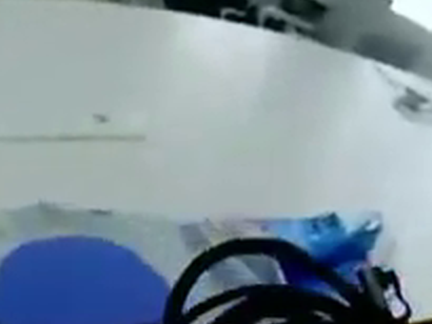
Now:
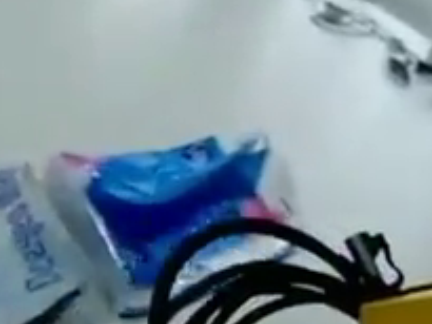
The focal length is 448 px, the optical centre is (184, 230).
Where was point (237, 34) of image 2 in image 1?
[336, 121]
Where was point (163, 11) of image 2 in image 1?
[275, 96]
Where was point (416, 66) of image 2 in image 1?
out of view
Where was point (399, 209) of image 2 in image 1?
out of view
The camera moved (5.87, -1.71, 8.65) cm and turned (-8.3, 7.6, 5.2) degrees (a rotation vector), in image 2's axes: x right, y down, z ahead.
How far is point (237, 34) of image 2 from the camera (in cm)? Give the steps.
In image 1: (336, 121)
Lens distortion: too large to triangulate
Depth ≈ 56.2 cm
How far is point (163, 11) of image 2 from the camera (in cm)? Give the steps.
In image 1: (275, 96)
Lens distortion: too large to triangulate
Depth ≈ 54.7 cm
